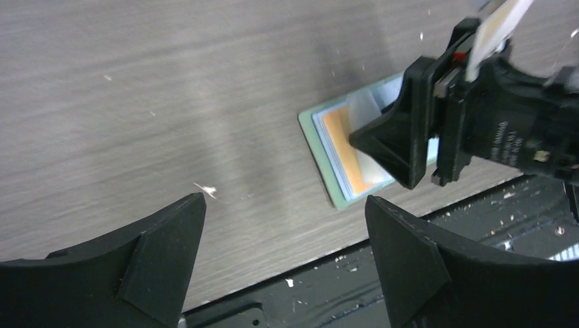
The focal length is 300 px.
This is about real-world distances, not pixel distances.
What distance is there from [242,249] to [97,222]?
12.7cm

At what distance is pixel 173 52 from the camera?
25.8 cm

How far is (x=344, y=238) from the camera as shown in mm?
305

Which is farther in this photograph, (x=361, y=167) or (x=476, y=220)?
(x=476, y=220)

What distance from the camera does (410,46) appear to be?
31.6 cm

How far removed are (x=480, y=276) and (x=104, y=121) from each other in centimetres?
27.6

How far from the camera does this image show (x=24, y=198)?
0.23 metres

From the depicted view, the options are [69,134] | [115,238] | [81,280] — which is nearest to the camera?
[81,280]

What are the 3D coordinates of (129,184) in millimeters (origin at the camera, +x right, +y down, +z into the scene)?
(-138, 17, 253)

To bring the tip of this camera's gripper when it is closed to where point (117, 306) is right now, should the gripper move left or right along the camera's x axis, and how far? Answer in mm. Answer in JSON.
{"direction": "left", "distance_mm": 40}

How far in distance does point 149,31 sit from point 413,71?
21.9 cm

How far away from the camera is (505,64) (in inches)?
7.24

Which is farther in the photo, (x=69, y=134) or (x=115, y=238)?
(x=69, y=134)

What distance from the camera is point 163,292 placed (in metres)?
0.10

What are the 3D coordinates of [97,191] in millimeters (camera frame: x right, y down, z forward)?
(-162, 23, 247)

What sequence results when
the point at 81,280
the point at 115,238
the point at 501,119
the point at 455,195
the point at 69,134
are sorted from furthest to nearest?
the point at 455,195, the point at 69,134, the point at 501,119, the point at 115,238, the point at 81,280

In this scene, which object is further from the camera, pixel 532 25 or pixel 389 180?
pixel 532 25

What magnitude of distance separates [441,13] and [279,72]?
0.20 meters

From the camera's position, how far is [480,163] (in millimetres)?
346

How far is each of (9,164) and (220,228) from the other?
0.571 ft

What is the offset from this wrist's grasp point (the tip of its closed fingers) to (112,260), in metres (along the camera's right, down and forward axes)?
(-0.040, 0.005, -0.078)

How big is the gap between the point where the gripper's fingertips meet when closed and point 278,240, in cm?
14.9

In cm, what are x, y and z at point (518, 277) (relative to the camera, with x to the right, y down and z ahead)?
(3.9, 1.9, 5.0)

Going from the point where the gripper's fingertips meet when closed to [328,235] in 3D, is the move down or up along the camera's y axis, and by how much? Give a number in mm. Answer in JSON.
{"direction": "down", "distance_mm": 53}

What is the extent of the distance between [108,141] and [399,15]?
0.31 metres

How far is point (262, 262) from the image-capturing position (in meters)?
0.28

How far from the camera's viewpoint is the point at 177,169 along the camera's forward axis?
26.2cm
